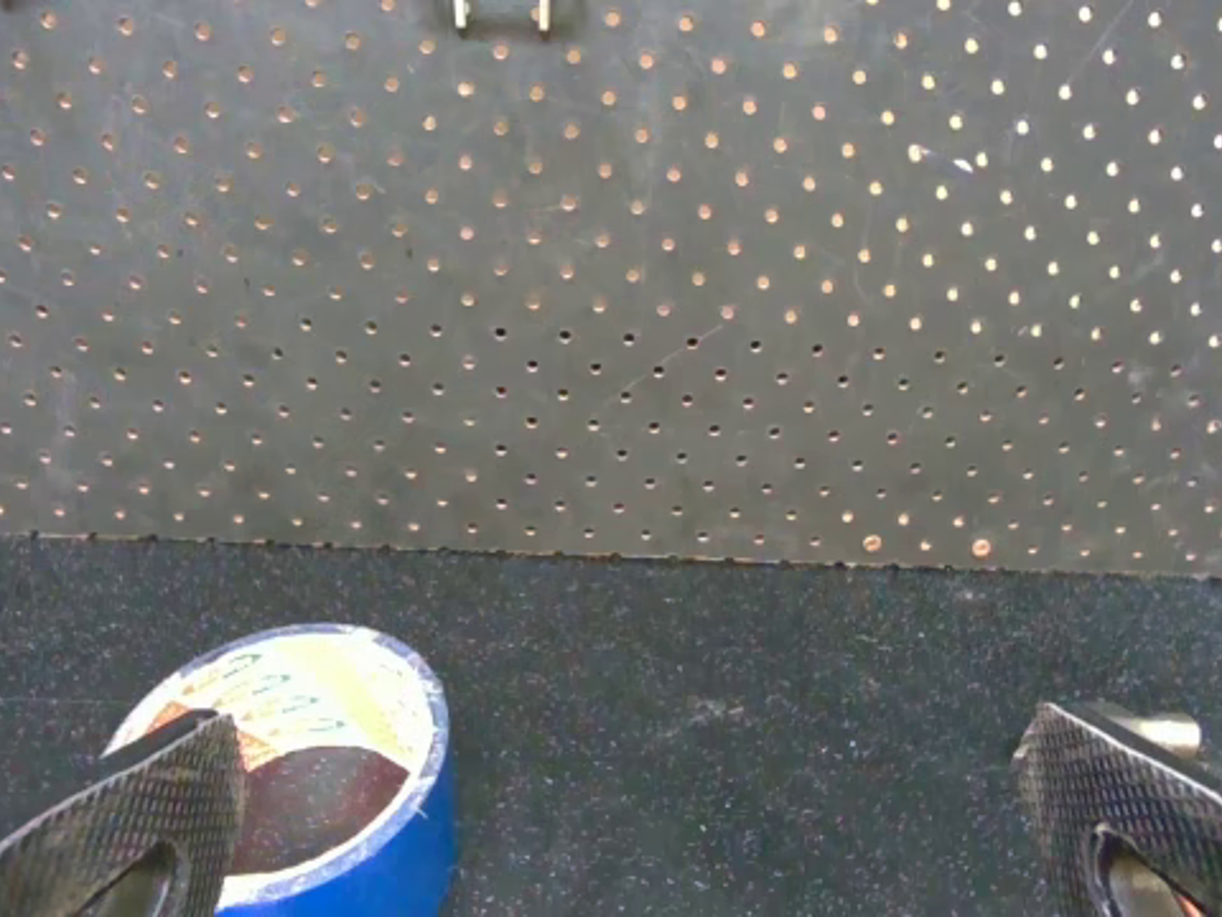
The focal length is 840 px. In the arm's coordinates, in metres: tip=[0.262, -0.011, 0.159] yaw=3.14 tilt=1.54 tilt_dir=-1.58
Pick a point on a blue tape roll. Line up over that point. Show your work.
Blue tape roll: at (383, 869)
Where the gripper would land: below the picture
Gap right in the picture ≈ -0.055 m
Gap up in the picture ≈ 0.052 m
Picture right, in the arm's axes = (cos(yaw), sin(yaw)) = (cos(3.14), sin(3.14)) = (-1.000, 0.002)
Picture up, in the arm's axes = (-sin(yaw), cos(yaw)) = (-0.002, -1.000)
Move = gap right · picture right + gap up · picture up = -0.055 · (-1.000, 0.002) + 0.052 · (-0.002, -1.000) = (0.055, -0.052) m
Target = tip + move = (0.262, -0.011) + (0.055, -0.052) = (0.317, -0.063) m
Distance to move = √(0.055² + (-0.052)²) = 0.076 m
Lined up already (within 0.02 m)? 0.076 ≥ 0.02, so no
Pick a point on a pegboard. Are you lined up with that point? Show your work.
Pegboard: at (859, 281)
Where the gripper would land: below the picture
Gap right in the picture ≈ 0.084 m
Gap up in the picture ≈ 0.249 m
Picture right, in the arm's axes = (cos(yaw), sin(yaw)) = (cos(3.14), sin(3.14)) = (-1.000, 0.002)
Picture up, in the arm's axes = (-sin(yaw), cos(yaw)) = (-0.002, -1.000)
Move = gap right · picture right + gap up · picture up = 0.084 · (-1.000, 0.002) + 0.249 · (-0.002, -1.000) = (-0.084, -0.249) m
Target = tip + move = (0.262, -0.011) + (-0.084, -0.249) = (0.178, -0.260) m
Distance to move = √((-0.084)² + (-0.249)²) = 0.263 m
Lined up (within 0.02 m)? 0.263 ≥ 0.02, so no
